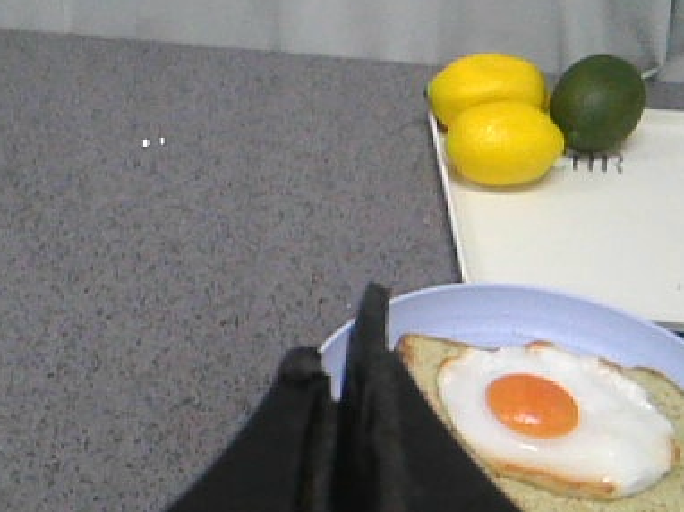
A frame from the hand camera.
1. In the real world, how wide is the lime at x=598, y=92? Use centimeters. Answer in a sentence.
I'd estimate 6.6 centimeters.
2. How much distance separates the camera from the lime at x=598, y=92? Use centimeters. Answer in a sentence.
It's roughly 62.7 centimeters from the lens.
